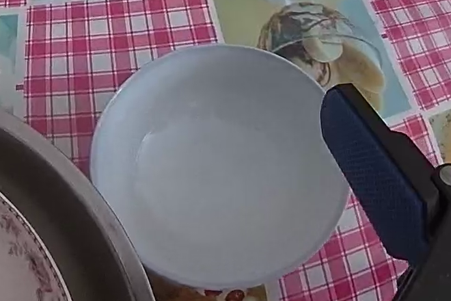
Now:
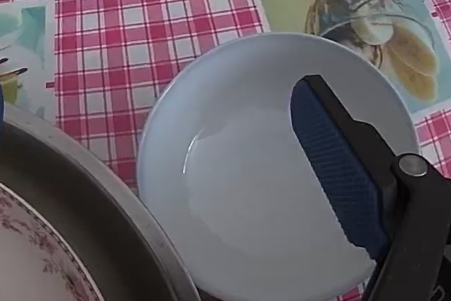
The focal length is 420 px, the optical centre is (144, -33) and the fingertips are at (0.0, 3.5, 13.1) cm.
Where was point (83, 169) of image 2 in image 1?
[48, 163]
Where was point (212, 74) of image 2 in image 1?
[165, 81]
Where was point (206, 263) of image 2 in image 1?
[154, 249]
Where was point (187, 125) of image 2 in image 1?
[138, 125]
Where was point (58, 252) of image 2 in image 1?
[23, 234]
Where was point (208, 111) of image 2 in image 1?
[159, 112]
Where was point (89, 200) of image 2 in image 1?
[52, 190]
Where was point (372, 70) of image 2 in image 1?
[313, 84]
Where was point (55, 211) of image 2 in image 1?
[22, 198]
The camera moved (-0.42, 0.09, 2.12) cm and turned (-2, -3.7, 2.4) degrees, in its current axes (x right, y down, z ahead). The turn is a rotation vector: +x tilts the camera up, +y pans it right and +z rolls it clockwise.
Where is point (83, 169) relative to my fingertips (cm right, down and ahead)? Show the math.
In image 1: (48, 163)
Lens distortion: large, but it has little effect on this depth
With the camera's turn undone = (48, 163) rotated by (2, 3.7, -2.4) degrees = (85, 146)
Disparity in y = 146 - 169 = -23 px
Pixels from centre = 146 - (-33) = 179 px
Depth = (focal length * move down - pixels from centre * move ahead) / disparity = (420 * 0.09 - 179 * 2.12) / (-23) = (37.8 - 379.48) / (-23) = -341.68 / (-23) = 14.9 cm
Right of the camera: about -2.3 cm
Down from the camera: about 7.9 cm
Offset = (right, down, depth) - fingertips = (-2.3, 7.9, 14.9) - (0.0, 3.5, 13.1) = (-2.3, 4.4, 1.8) cm
Would the fingertips close on that exact spot? no
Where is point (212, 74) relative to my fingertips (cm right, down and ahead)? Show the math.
In image 1: (165, 81)
Lens distortion: small
With the camera's turn undone = (165, 81) rotated by (2, 3.7, -2.4) degrees = (196, 64)
Disparity in x = 196 - 212 = -16 px
Pixels from centre = 196 - 144 = 52 px
Depth = (focal length * move right - pixels from centre * move ahead) / disparity = (420 * (-0.42) - 52 * 2.12) / (-16) = (-176.4 - 110.24) / (-16) = -286.64 / (-16) = 17.9 cm
Right of the camera: about 3.0 cm
Down from the camera: about 4.7 cm
Offset = (right, down, depth) - fingertips = (3.0, 4.7, 17.9) - (0.0, 3.5, 13.1) = (3.0, 1.2, 4.8) cm
Would the fingertips close on that exact spot? no
